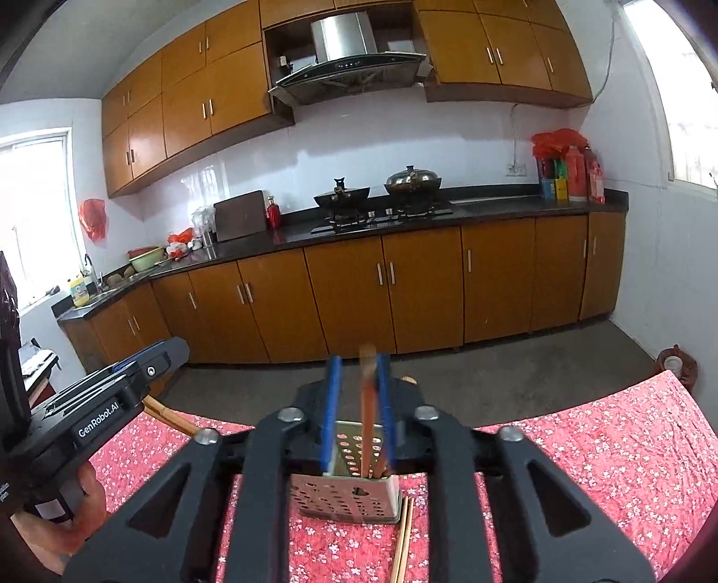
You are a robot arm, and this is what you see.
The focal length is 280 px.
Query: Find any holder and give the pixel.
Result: (x=348, y=496)
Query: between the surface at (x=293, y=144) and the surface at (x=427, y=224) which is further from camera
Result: The surface at (x=293, y=144)
